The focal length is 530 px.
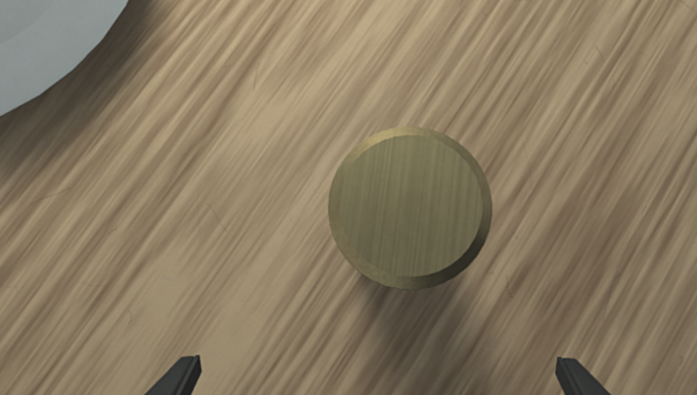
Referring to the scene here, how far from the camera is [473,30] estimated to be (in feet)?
1.029

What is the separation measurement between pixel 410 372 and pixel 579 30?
0.730 feet

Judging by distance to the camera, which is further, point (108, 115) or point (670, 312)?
point (108, 115)

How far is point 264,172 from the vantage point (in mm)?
308

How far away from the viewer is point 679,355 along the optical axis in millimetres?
278

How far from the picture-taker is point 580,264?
0.288 m

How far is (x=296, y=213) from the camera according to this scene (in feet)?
0.996

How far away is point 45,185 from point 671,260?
1.179 feet

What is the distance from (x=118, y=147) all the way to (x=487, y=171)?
21.6 centimetres

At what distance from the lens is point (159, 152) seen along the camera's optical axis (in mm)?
315

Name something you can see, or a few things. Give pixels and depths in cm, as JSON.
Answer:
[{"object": "can", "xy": [409, 208], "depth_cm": 16.5}]

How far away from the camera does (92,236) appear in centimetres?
30.9

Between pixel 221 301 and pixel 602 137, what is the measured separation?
0.236 m

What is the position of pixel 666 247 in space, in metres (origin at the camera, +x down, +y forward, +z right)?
(0.028, 0.287, 0.177)

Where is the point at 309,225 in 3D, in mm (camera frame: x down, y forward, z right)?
(16, 302, -22)

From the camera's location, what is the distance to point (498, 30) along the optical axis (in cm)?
31.3
